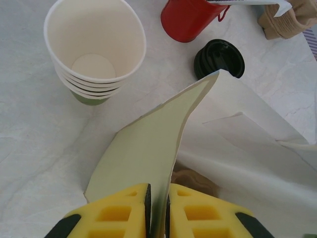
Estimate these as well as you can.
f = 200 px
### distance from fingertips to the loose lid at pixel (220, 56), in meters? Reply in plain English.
Right now, the loose lid at pixel (220, 56) is 0.357 meters from the gripper tips.

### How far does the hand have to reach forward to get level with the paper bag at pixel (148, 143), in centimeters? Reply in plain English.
The axial distance from the jaws to the paper bag at pixel (148, 143) is 4.4 centimeters.

